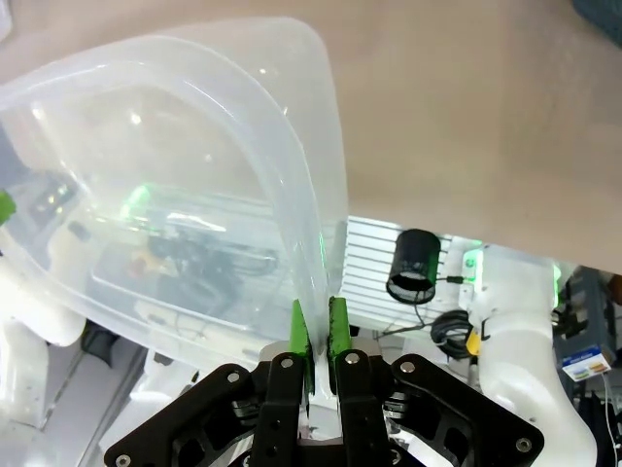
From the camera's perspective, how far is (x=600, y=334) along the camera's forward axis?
1.10 meters

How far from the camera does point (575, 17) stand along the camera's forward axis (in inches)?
6.79

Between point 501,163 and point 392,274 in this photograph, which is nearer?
point 501,163

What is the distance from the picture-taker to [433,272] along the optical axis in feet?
1.78

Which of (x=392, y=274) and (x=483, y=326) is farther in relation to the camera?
(x=392, y=274)

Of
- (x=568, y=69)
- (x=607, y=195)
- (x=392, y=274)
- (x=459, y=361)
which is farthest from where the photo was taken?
(x=459, y=361)

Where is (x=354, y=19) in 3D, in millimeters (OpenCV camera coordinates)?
(34, -178, 244)

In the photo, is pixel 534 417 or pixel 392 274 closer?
pixel 534 417

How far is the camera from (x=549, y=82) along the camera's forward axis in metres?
0.22

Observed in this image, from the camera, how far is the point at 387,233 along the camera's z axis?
1.988ft

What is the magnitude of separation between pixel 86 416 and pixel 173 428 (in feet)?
10.86

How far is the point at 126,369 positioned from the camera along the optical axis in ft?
8.62

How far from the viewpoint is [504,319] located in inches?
16.28

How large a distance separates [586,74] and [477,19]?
10.3 cm

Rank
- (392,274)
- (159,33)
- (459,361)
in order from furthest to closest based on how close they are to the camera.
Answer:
1. (459,361)
2. (392,274)
3. (159,33)

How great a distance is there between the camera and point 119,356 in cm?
271.9

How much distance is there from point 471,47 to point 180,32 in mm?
267

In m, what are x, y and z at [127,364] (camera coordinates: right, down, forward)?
(-1.602, 1.075, 2.664)

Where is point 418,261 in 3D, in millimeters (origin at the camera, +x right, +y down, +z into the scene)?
(170, 32, 545)

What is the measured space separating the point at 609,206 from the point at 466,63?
0.21 meters

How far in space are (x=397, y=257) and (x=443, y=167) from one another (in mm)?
271

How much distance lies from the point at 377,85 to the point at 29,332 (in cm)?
73.6

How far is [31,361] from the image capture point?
1.716ft
